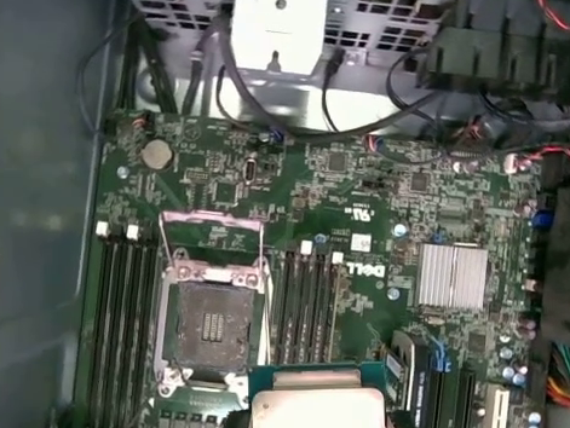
Where along the depth axis is the socket at <209, 322>, counting from the camera? (in centimeters) Answer in JSON. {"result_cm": 32.8}
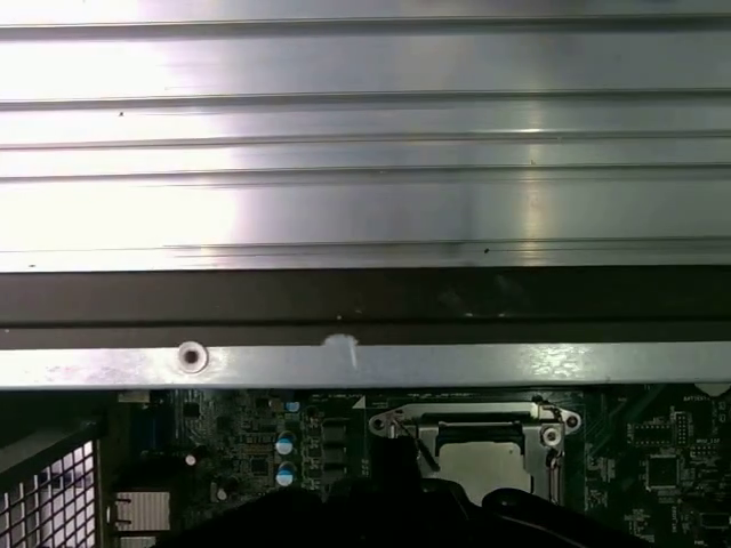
Where along the depth axis is the bracket at <495, 464>, counting from the camera? (in centimeters) Answer in JSON. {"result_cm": 21.4}
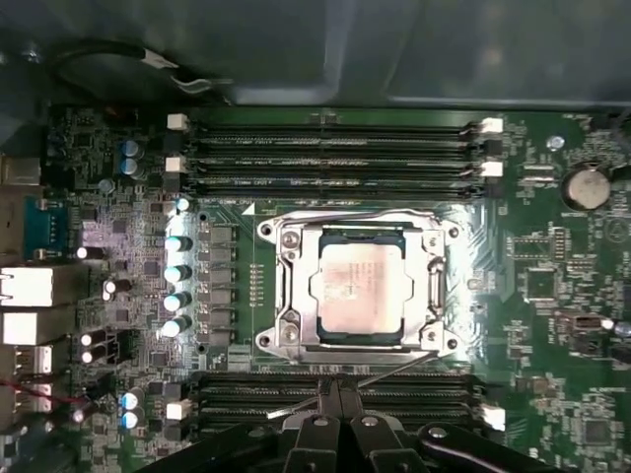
Where along the depth axis is the motherboard at <553, 286>, counting from the camera? (in centimeters) Answer in JSON. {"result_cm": 19.9}
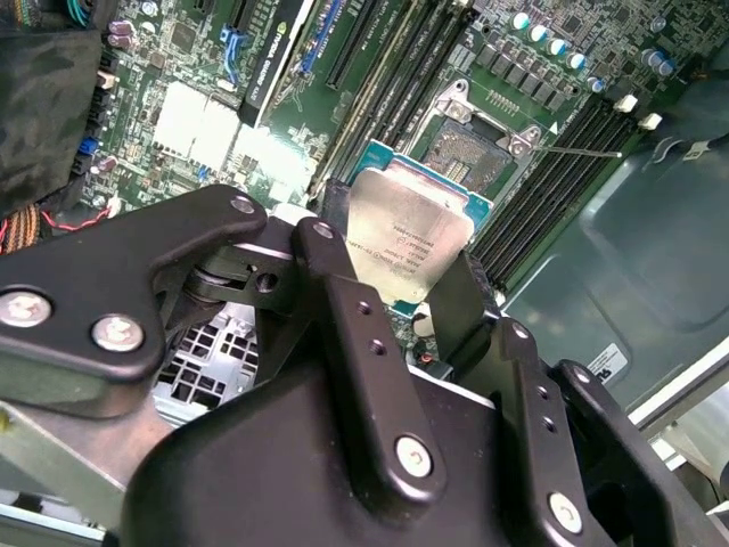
Where along the depth axis is the point at <664, 304>, counting from the camera? (in centimeters) Answer in JSON. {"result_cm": 22.3}
